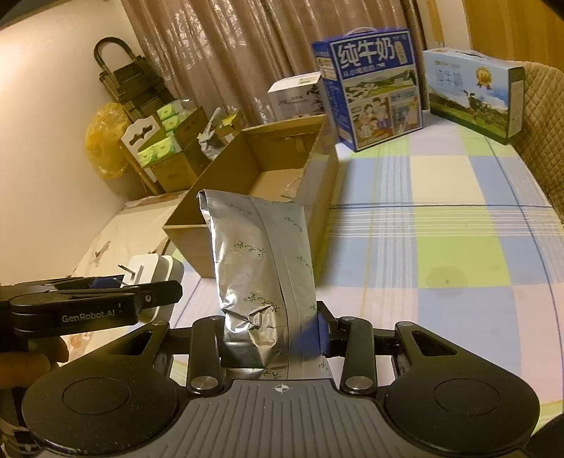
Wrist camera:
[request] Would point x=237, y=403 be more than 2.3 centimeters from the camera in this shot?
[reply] yes
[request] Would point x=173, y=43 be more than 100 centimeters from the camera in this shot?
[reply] yes
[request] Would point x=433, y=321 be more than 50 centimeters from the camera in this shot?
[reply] no
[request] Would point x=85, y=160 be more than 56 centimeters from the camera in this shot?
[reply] yes
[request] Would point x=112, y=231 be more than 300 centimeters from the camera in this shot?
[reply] no
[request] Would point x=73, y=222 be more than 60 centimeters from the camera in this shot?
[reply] yes
